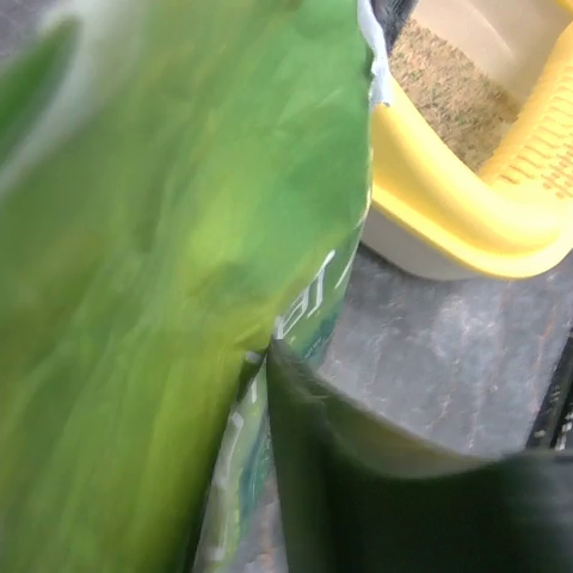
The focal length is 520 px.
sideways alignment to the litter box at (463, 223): Right by 155 millimetres.
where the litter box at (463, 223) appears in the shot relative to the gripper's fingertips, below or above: Above.
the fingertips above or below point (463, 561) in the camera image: Above.
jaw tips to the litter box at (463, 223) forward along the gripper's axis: 146 millimetres.
